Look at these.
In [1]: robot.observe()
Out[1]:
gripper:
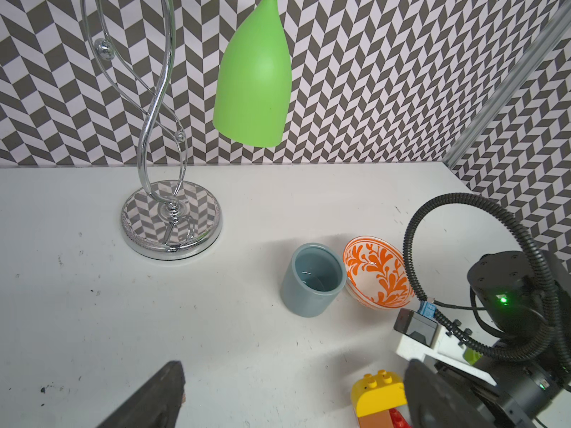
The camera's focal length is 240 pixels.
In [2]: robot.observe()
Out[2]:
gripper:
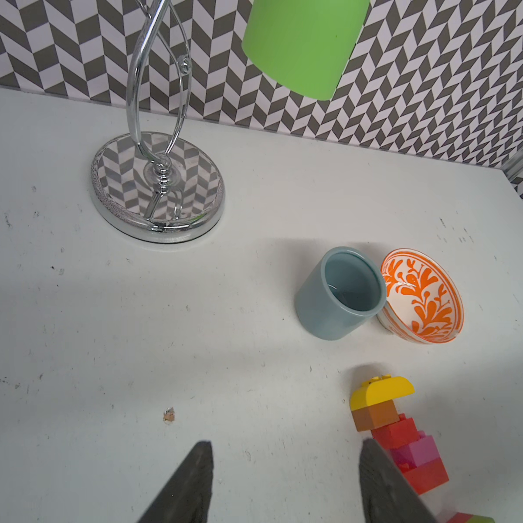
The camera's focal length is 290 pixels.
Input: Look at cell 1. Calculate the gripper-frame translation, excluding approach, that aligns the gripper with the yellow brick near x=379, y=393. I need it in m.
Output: right: 0.101 m, down: 0.166 m
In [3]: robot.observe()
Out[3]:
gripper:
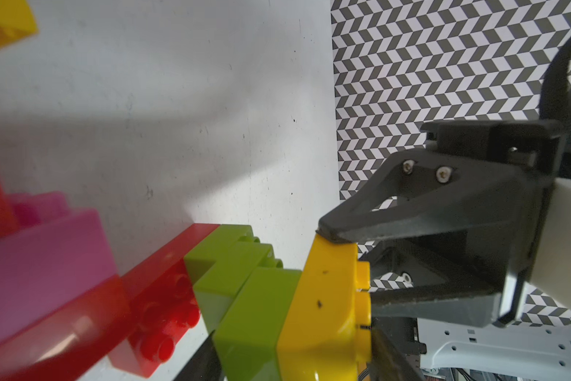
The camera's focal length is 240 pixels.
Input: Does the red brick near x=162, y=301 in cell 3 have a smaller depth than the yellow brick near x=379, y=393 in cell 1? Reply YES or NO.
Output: YES
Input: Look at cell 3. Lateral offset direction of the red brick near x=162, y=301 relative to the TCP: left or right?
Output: left
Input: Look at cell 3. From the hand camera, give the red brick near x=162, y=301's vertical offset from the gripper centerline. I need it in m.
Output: up: 0.005 m
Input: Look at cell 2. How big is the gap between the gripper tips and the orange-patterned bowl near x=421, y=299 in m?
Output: 0.352 m
